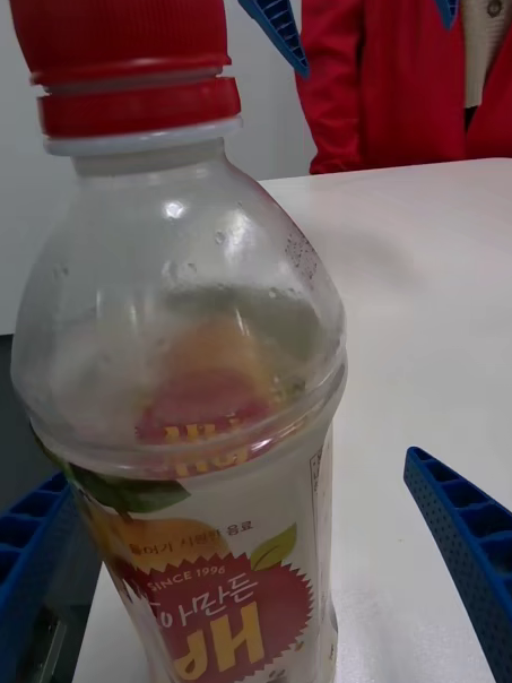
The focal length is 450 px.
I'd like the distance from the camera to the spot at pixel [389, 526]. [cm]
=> 21.1 cm
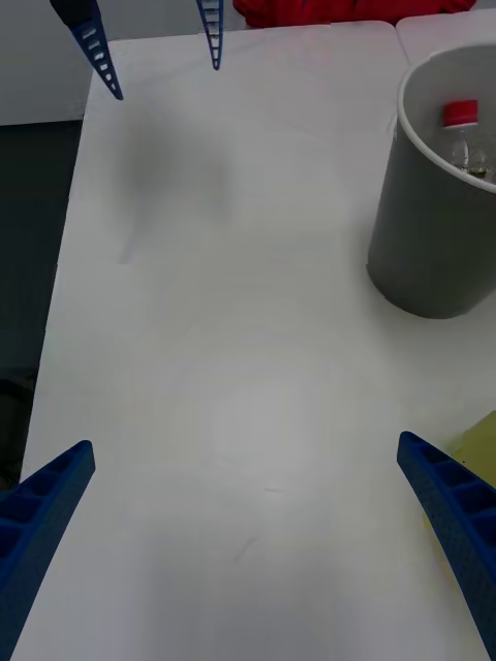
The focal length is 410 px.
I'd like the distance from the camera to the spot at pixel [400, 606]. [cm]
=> 37.4 cm
